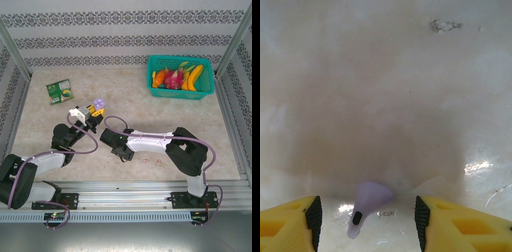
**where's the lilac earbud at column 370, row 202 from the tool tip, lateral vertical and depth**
0.1 centimetres right, 0.0 centimetres up, 0.2 centimetres forward

